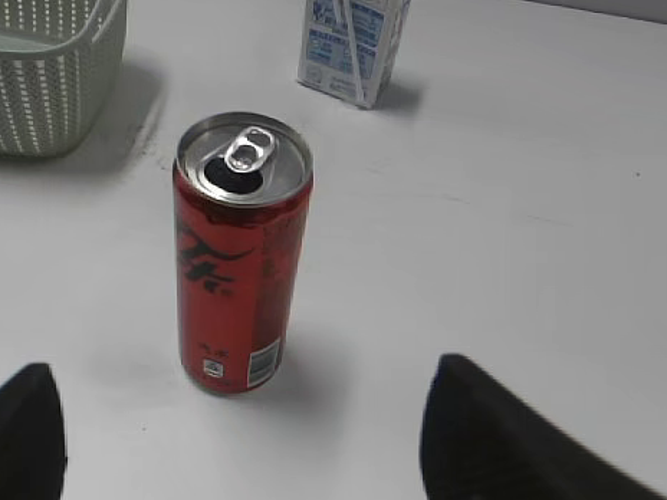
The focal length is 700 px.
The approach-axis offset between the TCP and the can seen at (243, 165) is 15 cm.
